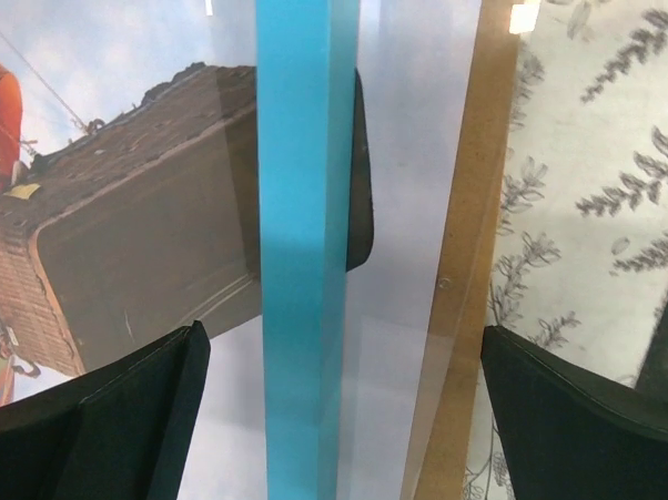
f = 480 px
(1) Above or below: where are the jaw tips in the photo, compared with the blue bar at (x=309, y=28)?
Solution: below
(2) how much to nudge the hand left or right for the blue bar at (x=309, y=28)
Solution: 0.8 centimeters left
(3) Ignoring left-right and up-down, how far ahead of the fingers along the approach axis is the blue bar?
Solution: 3.3 centimeters
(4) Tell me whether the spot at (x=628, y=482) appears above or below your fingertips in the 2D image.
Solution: below
